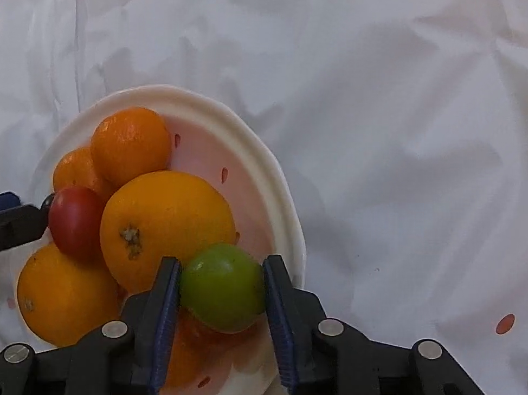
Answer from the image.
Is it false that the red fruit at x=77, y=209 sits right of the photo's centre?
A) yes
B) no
A

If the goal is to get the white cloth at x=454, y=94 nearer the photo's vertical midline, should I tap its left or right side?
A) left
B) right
B

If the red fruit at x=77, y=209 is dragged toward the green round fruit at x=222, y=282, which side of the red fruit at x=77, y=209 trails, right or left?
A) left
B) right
A

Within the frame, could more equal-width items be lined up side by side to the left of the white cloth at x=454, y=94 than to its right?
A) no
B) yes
B

